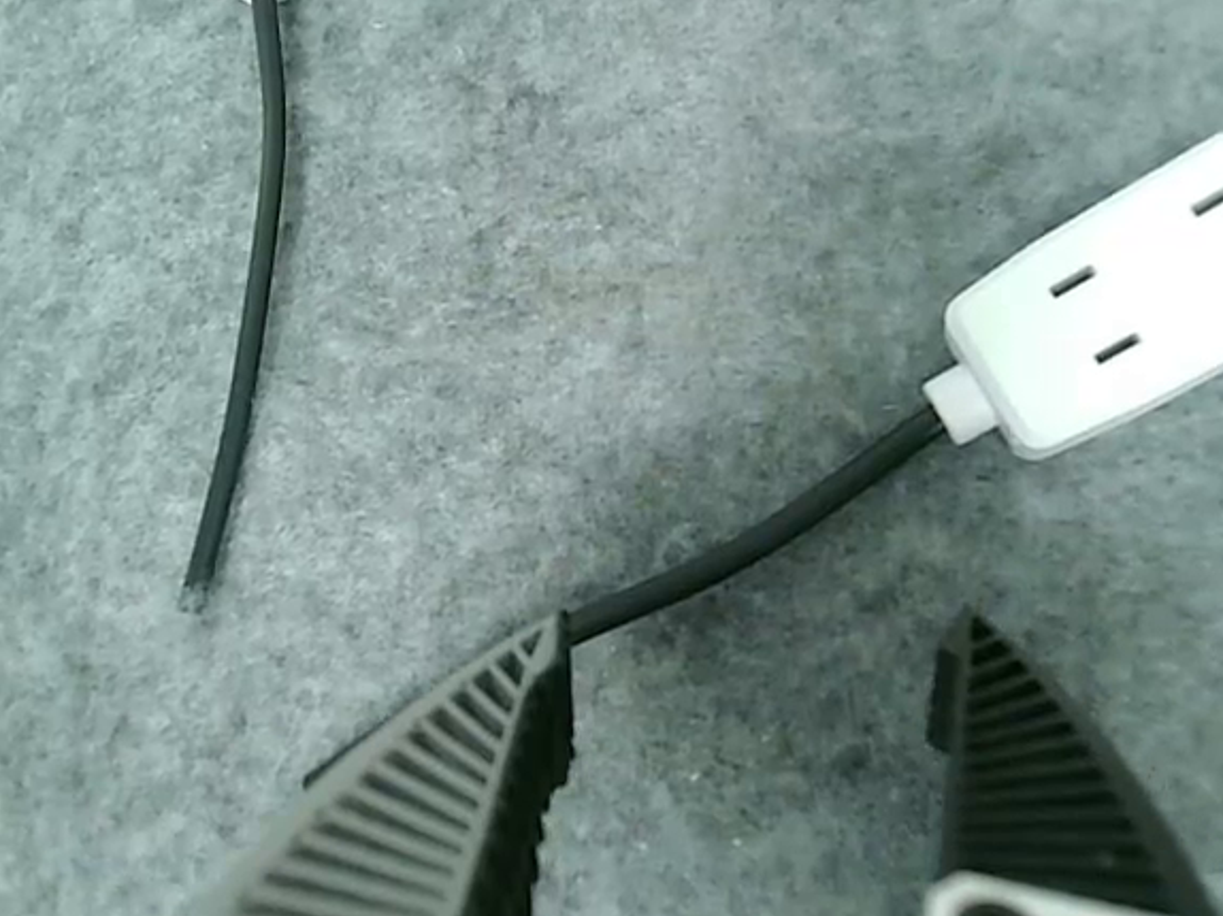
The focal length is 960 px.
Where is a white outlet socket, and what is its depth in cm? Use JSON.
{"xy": [1147, 282], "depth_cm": 13.4}
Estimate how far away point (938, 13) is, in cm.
15.5
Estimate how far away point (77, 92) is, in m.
0.18
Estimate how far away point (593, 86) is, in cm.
16.1
